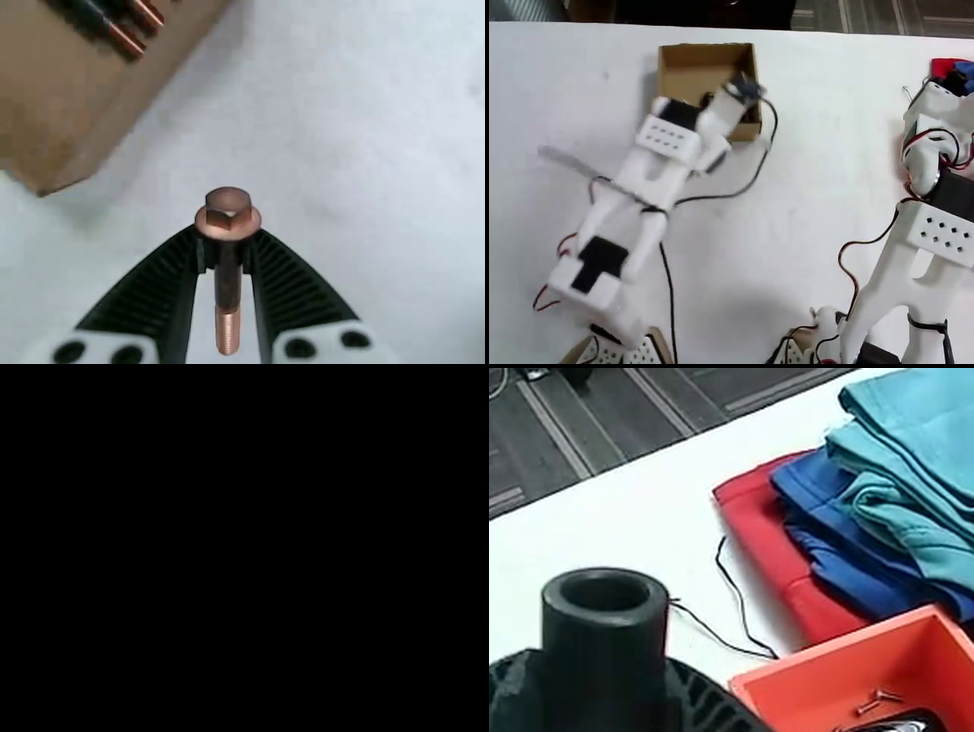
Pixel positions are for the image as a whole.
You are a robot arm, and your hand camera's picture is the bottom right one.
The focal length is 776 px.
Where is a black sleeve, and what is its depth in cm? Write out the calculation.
Location: (603, 667)
Edges: (545, 695), (666, 696)
Size in pixels = √((666 − 545)² + (696 − 695)²) = 121 px
Actual size ≈ 2.0 cm
Distance = focal length × actual size / size in pixels = 776 × 2.0 / 121 = 12.8 cm
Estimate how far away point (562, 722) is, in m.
0.13
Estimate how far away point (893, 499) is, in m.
0.38
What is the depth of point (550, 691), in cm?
12.8
